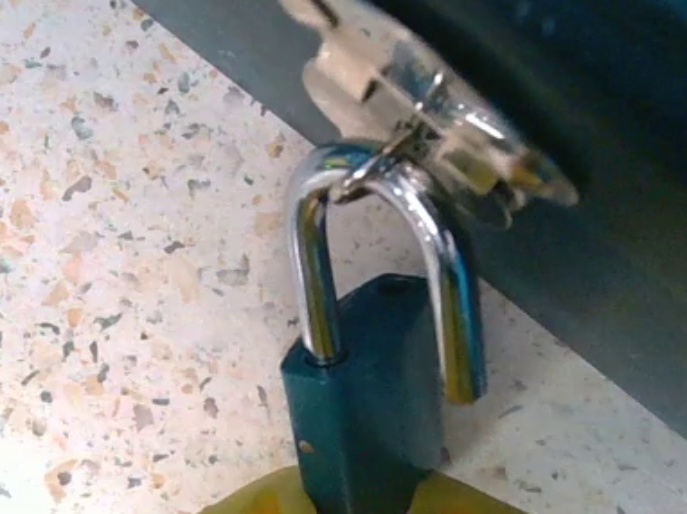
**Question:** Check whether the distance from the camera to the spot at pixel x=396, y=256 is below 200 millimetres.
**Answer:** yes

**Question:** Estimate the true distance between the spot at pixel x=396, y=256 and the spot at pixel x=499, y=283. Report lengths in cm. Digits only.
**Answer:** 1.6

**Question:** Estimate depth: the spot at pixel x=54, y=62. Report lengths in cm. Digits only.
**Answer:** 10.9

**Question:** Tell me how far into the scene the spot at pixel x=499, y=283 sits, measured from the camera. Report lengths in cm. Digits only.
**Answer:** 9.7

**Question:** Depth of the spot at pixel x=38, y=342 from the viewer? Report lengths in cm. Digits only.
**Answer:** 10.4

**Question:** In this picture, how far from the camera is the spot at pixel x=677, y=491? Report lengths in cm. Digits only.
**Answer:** 9.9

